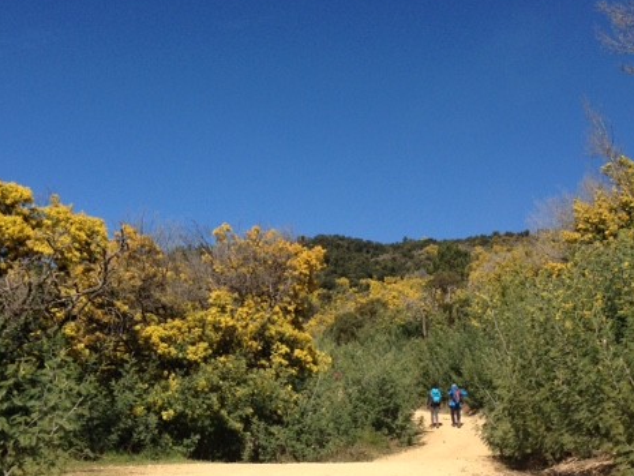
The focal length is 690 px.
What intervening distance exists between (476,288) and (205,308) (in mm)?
22621

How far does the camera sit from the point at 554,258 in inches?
1197

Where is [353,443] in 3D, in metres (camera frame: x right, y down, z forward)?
(0.89, 4.99, 16.44)

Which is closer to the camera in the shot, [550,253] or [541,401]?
[541,401]

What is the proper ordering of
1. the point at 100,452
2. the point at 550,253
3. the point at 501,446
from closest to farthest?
1. the point at 501,446
2. the point at 100,452
3. the point at 550,253

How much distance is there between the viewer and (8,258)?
37.4 feet

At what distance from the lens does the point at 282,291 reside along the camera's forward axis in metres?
18.6

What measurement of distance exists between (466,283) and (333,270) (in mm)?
32822

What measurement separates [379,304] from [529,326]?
3653cm

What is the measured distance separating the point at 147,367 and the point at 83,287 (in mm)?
2783

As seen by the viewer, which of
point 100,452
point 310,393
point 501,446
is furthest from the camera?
point 310,393

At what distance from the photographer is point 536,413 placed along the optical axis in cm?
940

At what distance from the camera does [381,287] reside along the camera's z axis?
49425 mm

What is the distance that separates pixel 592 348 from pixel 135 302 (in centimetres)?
1226

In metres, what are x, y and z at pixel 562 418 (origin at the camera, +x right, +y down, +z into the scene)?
(3.09, 2.27, 8.53)

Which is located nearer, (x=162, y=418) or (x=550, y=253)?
(x=162, y=418)

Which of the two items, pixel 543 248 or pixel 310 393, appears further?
pixel 543 248

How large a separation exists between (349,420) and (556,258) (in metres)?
16.8

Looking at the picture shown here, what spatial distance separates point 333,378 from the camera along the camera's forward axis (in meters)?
18.7

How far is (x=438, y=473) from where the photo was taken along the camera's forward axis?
9.80 meters

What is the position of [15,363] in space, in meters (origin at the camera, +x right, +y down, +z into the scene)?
(-3.22, 1.34, 7.31)

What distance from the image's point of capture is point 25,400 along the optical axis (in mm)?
6974

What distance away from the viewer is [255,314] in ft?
56.0
